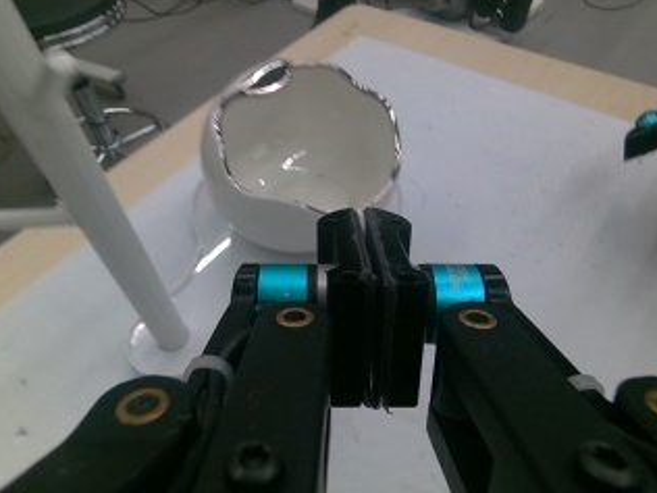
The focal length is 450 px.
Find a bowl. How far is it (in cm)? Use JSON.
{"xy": [300, 144], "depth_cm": 35.0}
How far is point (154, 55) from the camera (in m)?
1.73
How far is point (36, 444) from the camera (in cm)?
26.1
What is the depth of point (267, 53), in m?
1.72
